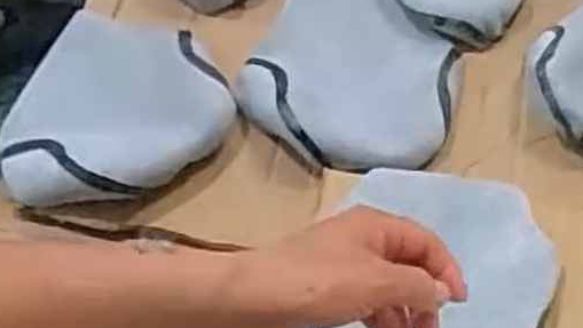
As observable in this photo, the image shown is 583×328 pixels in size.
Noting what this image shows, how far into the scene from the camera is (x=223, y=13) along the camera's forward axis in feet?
3.154

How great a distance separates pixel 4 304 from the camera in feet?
1.374

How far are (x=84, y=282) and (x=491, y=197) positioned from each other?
1.264 feet

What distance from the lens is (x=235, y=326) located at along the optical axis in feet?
1.434

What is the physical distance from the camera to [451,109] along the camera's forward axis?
0.889 metres

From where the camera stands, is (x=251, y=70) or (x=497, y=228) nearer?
(x=497, y=228)

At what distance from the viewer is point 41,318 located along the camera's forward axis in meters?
0.423

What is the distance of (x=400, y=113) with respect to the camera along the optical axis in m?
0.844

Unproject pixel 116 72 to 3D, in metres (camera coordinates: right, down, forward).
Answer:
(-0.175, -0.092, 0.938)

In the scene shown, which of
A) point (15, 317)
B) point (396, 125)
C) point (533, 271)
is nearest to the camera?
point (15, 317)

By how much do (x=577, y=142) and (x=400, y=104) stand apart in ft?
0.576

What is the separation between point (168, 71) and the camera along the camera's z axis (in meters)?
0.914

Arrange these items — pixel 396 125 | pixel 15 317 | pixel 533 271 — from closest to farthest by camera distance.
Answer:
pixel 15 317
pixel 533 271
pixel 396 125

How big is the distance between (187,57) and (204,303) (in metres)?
0.504

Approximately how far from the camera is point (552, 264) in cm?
66.6

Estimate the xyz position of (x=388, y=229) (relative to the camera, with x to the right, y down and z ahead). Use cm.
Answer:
(5.3, 3.6, 48.7)

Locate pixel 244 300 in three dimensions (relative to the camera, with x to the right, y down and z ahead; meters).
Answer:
(-0.022, 0.065, 0.435)

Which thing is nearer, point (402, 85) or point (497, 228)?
point (497, 228)

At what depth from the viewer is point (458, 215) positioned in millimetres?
699

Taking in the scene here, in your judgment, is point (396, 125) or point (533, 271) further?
point (396, 125)

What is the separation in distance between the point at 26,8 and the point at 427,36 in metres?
0.981

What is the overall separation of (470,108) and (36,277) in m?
0.571
